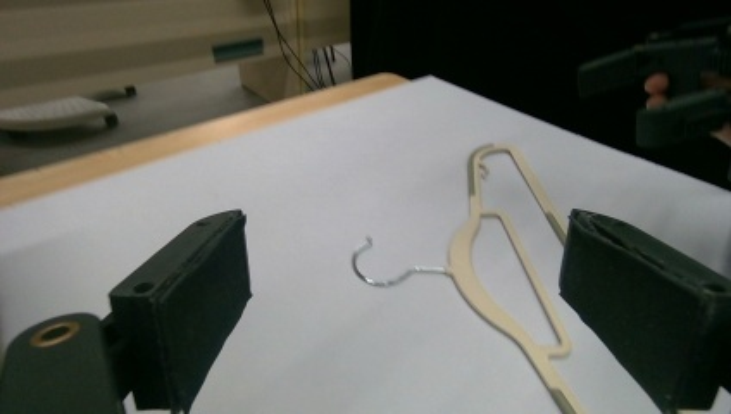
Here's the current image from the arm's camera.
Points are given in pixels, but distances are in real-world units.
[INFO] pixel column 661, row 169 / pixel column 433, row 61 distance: 0.94m
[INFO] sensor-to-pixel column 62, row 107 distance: 1.52m
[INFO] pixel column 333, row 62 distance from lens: 2.03m
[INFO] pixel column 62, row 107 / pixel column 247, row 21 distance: 0.85m
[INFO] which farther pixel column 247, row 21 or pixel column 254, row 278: pixel column 247, row 21
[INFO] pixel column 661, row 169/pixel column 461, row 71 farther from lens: pixel column 461, row 71
